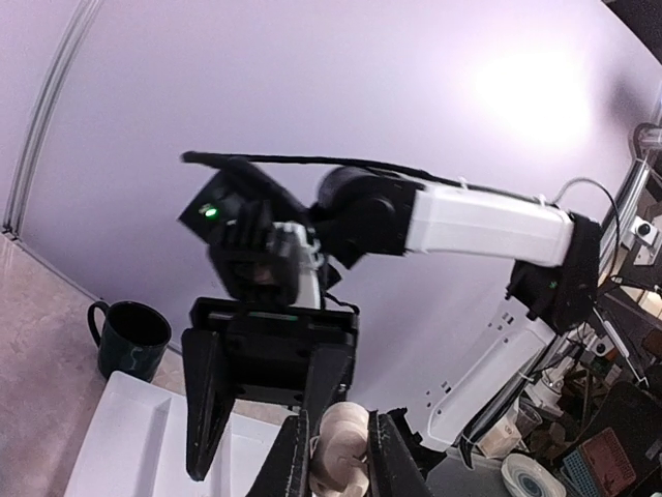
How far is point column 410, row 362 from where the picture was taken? The camera is separated from point column 410, row 362 by 62.6cm.
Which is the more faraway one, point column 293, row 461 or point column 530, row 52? For point column 293, row 461 versus point column 530, row 52, the deeper object is point column 530, row 52.
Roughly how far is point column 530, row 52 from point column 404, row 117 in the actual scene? The actual distance between point column 530, row 52 and point column 404, row 117 is close to 25.9cm.
